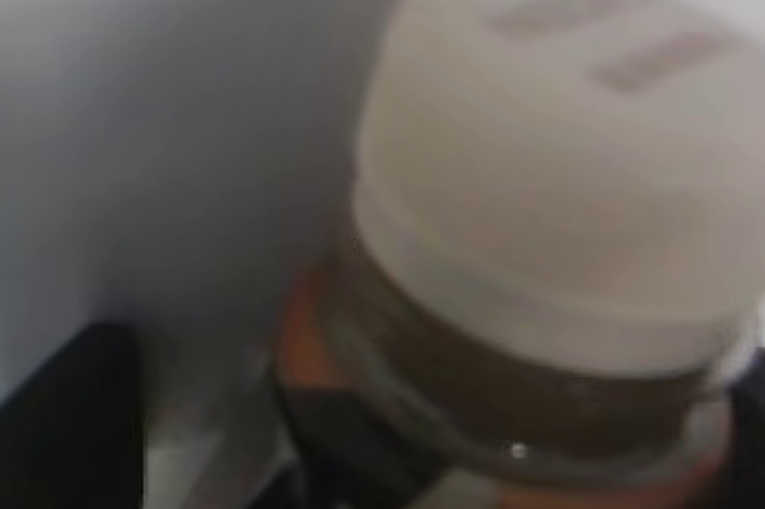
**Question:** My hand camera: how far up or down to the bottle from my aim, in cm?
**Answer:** 3.0 centimetres up

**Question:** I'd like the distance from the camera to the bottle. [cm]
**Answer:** about 7.6 centimetres

